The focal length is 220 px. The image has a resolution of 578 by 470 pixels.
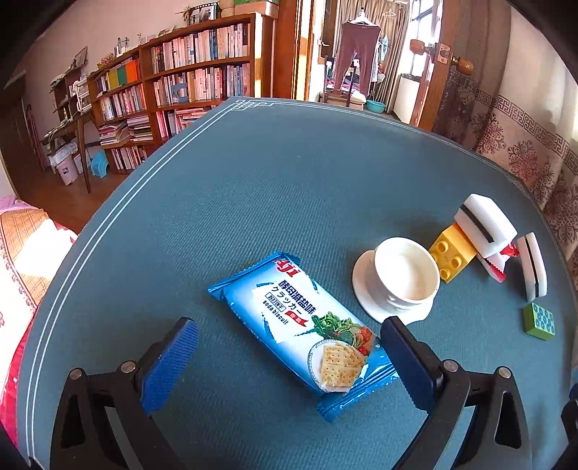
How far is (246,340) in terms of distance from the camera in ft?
0.402

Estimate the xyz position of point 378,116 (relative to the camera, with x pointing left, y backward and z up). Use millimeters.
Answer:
(-177, -365, 279)

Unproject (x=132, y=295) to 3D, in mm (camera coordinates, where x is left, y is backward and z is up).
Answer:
(118, -133, -30)

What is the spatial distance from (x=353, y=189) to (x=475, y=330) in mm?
175

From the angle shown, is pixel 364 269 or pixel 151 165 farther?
pixel 151 165

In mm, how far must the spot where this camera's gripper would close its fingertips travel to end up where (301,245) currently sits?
56

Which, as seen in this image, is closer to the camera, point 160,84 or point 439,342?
point 439,342

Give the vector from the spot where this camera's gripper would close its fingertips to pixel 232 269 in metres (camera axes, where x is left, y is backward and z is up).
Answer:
(0.040, -0.022, 0.025)

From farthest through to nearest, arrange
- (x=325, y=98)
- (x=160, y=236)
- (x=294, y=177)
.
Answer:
1. (x=325, y=98)
2. (x=294, y=177)
3. (x=160, y=236)

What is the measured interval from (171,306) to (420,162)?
34.6 centimetres

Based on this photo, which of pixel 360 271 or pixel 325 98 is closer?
pixel 360 271

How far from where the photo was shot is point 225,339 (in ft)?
0.401

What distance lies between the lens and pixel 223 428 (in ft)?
0.292

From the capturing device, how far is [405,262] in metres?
0.136

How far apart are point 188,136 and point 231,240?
0.777 feet

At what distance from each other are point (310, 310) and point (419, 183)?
221mm

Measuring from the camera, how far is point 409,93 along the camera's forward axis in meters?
2.404

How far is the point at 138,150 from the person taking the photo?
4.457 feet

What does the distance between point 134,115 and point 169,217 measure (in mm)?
1707

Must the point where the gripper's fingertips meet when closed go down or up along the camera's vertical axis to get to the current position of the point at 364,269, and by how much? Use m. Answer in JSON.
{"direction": "up", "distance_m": 0.024}

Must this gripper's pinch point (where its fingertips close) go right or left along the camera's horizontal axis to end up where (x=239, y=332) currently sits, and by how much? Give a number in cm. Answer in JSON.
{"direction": "left", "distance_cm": 3.1}

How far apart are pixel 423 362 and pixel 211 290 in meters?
0.118

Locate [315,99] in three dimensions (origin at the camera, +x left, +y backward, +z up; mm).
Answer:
(-322, -2389, 2031)

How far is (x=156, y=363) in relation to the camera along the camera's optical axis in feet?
0.219

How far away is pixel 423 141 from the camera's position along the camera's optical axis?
320 millimetres

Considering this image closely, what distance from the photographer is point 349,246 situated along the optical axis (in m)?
0.168

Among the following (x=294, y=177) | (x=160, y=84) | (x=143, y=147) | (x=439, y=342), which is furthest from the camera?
(x=143, y=147)
